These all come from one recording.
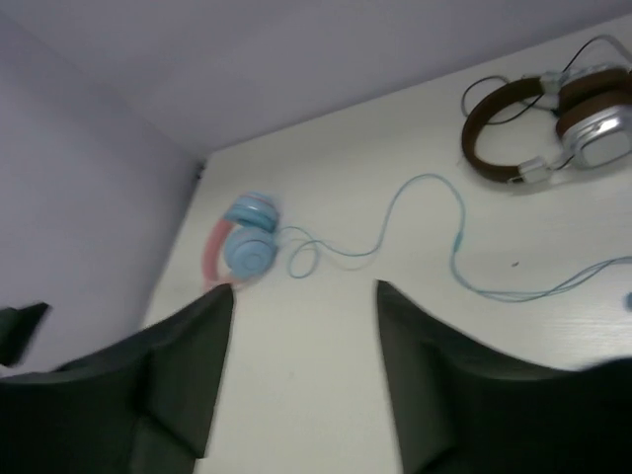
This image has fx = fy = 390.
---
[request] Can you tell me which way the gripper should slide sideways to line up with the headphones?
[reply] Right.
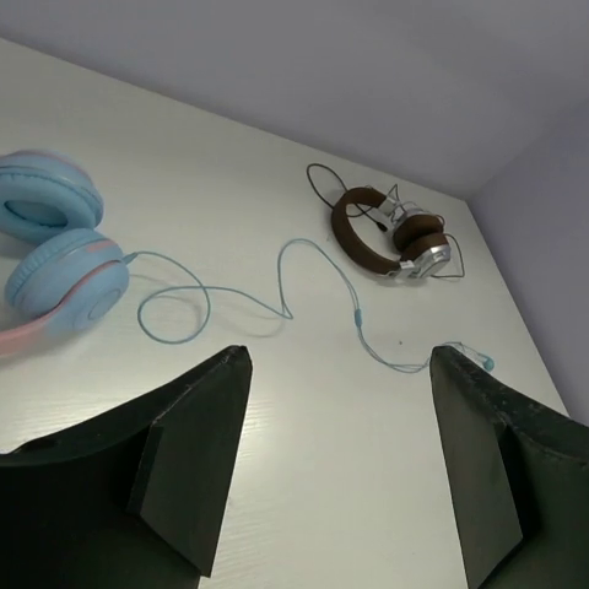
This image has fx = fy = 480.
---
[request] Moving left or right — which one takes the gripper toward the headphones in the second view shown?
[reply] Left.
